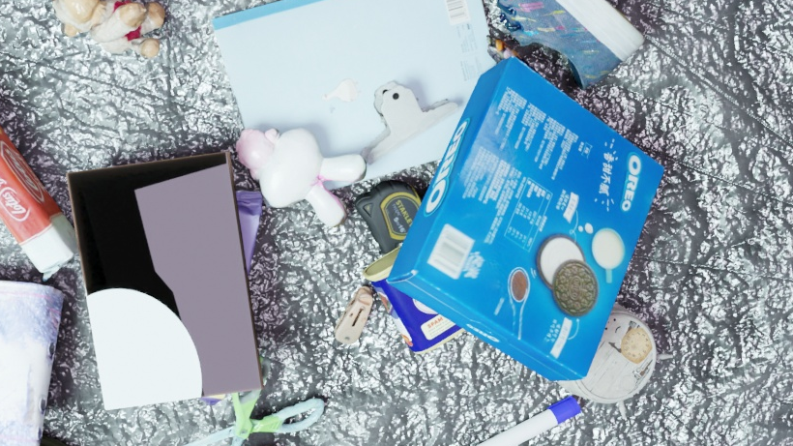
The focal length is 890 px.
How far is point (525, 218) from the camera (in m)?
0.789
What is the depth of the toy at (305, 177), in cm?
81.8
